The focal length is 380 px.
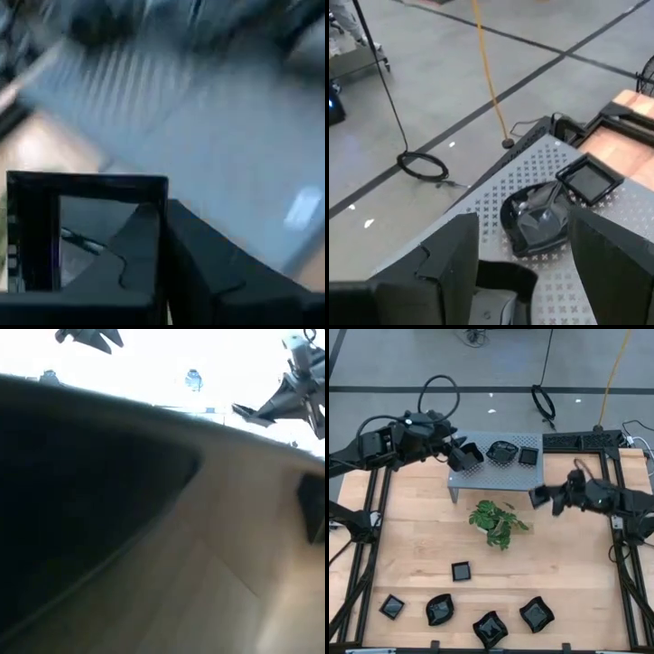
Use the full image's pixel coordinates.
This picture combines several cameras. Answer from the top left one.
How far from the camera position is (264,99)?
0.672ft

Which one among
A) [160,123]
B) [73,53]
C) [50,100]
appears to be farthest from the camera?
[73,53]

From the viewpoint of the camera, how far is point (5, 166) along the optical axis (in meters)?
0.575

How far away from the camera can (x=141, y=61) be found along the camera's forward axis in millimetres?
289

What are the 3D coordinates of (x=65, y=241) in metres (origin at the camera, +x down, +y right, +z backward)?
(0.024, -0.030, -0.113)

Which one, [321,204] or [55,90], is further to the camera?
[55,90]

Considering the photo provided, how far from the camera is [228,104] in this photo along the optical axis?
214 millimetres

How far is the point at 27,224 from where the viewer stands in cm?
11.0

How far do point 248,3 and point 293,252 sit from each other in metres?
0.157

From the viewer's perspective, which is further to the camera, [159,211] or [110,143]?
[110,143]

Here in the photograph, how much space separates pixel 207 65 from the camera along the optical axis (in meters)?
0.248

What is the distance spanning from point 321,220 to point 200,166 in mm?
62

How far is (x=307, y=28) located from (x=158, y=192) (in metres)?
0.156

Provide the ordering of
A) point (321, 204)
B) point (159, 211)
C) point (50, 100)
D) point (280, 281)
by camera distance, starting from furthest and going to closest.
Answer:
point (50, 100) > point (321, 204) > point (159, 211) > point (280, 281)

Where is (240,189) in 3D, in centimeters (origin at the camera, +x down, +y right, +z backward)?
(1.2, 3.4, -17.3)

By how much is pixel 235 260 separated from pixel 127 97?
206 mm

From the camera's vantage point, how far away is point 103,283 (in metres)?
0.060

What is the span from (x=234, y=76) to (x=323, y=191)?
0.098m

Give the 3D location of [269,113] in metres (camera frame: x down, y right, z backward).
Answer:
(-0.025, 0.053, -0.196)

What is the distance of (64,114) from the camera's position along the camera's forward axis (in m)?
0.287

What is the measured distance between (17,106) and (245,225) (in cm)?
59.9

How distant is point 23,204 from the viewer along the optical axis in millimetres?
110

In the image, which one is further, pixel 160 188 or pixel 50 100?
pixel 50 100
